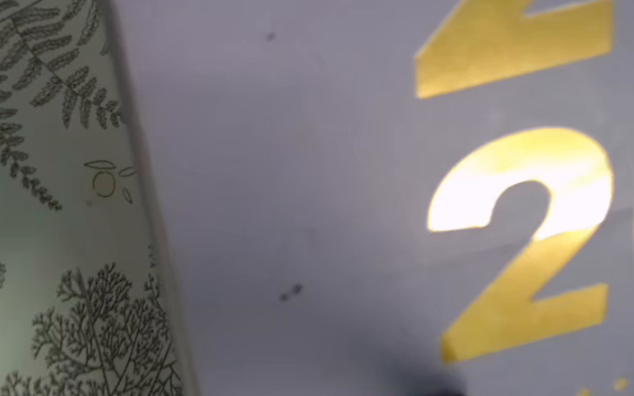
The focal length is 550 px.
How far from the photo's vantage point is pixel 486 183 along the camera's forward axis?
8.3 centimetres

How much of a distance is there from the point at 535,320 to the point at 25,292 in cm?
8.9

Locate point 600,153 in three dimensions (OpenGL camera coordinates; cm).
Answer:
(3.6, 0.7, -8.7)

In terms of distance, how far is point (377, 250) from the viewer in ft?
0.265

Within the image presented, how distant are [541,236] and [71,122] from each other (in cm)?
8.8

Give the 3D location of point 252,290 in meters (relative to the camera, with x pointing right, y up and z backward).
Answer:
(-0.009, -0.011, -0.075)

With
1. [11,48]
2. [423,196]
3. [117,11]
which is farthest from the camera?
[11,48]

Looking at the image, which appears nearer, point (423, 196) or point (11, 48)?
point (423, 196)

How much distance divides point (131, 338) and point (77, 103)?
0.050 metres

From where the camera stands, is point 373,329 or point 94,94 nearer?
point 373,329

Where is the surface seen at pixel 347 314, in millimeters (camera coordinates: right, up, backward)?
(3, -15, -83)

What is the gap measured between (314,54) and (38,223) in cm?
7.4

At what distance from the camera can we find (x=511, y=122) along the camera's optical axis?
79mm

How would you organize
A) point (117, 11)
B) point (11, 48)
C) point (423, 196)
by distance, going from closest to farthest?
point (117, 11)
point (423, 196)
point (11, 48)

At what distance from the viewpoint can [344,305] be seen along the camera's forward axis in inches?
3.25

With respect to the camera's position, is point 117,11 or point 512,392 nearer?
point 117,11

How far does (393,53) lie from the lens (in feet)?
0.225

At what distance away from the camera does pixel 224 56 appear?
6.0 cm

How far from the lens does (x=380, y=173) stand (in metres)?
0.075

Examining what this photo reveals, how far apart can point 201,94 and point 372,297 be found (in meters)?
0.038

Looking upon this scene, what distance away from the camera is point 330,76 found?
0.218ft

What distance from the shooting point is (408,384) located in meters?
0.094
